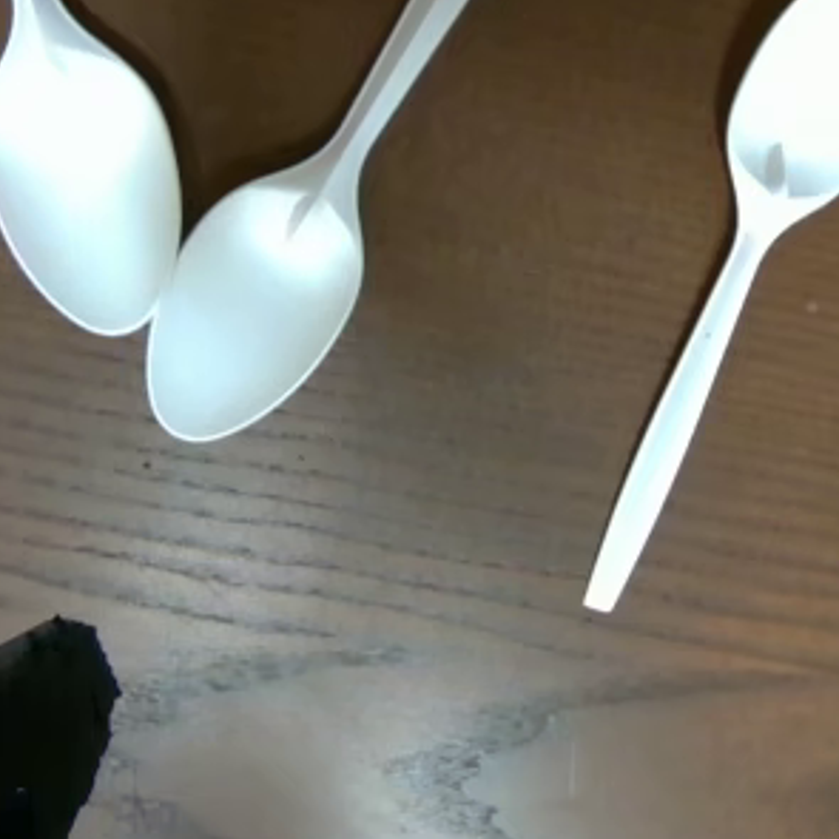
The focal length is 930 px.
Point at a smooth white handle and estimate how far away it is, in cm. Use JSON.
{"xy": [698, 371], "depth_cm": 23.1}
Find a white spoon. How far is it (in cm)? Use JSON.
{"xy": [823, 78], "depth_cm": 21.8}
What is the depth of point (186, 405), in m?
0.196
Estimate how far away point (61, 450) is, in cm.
20.5
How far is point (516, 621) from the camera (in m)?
0.233
